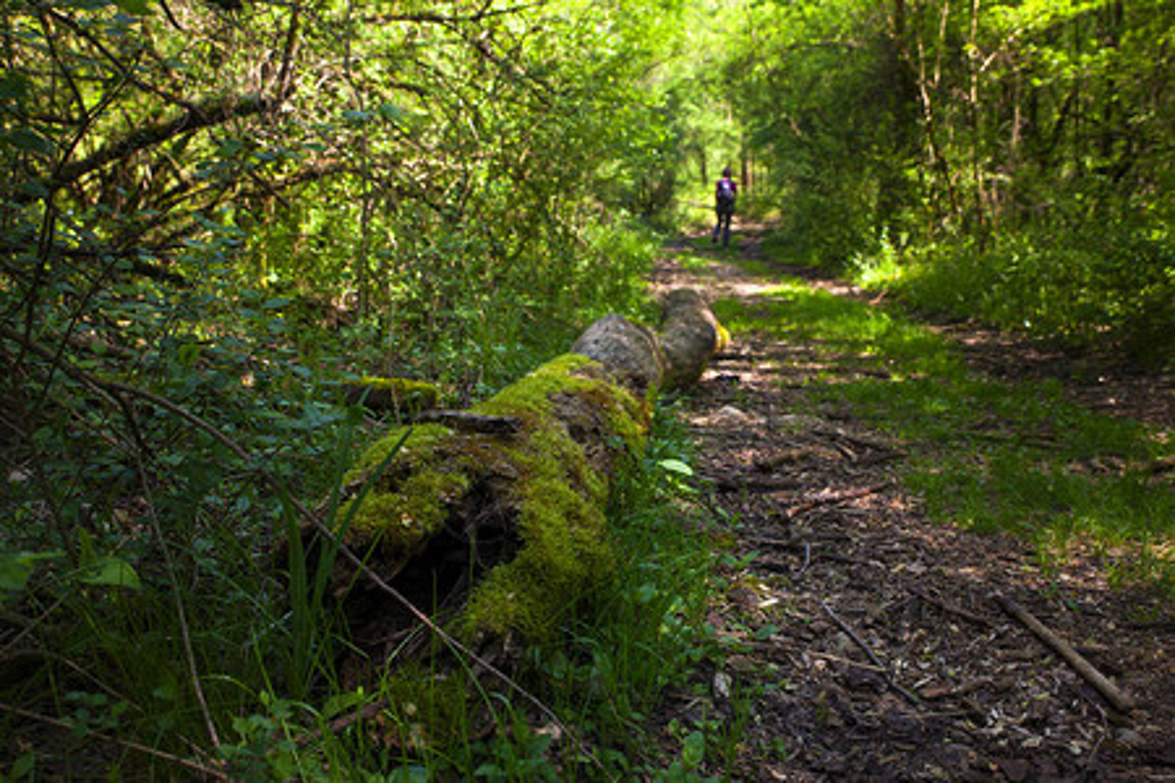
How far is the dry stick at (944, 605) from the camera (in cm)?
298.8
